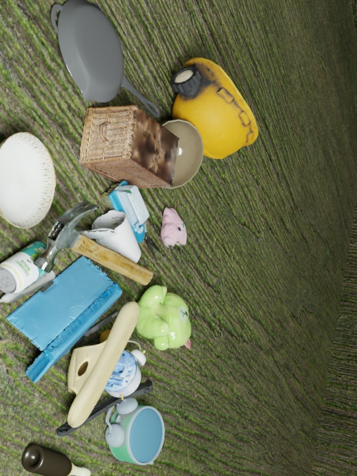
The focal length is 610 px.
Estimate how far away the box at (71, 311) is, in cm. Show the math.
Edges: (25, 374), (119, 286)
Actual span across the view ≈ 23.2 cm
Span in pixels = √((119 - 25)² + (374 - 286)²) = 129 px
Distance = focal length · actual span / span in pixels = 610 · 23.2 / 129 = 109.7 cm
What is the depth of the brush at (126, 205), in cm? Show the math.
Edges: (107, 192), (143, 240)
Actual span across the view ≈ 12.1 cm
Span in pixels = √((143 - 107)² + (240 - 192)²) = 60 px
Distance = focal length · actual span / span in pixels = 610 · 12.1 / 60 = 123.0 cm
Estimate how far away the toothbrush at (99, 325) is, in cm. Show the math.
Edges: (84, 336), (119, 311)
Actual span across the view ≈ 8.6 cm
Span in pixels = √((119 - 84)² + (336 - 311)²) = 43 px
Distance = focal length · actual span / span in pixels = 610 · 8.6 / 43 = 122.0 cm
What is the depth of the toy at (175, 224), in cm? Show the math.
Edges: (170, 207), (170, 246)
Actual span across the view ≈ 9.1 cm
Span in pixels = 246 - 207 = 39 px
Distance = focal length · actual span / span in pixels = 610 · 9.1 / 39 = 142.3 cm
